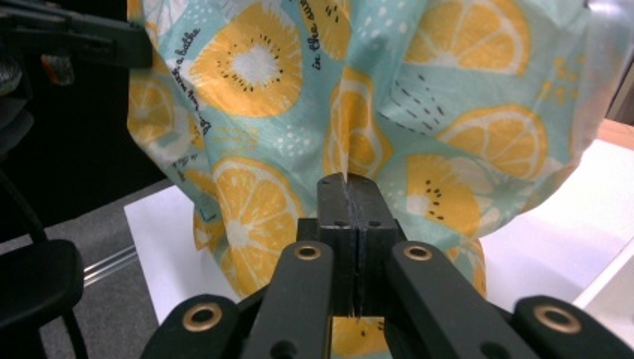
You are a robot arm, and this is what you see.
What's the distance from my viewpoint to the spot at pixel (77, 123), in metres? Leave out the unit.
1.077
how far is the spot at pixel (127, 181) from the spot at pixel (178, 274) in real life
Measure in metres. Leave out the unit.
1.161
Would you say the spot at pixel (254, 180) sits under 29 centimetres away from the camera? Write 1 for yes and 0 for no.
1
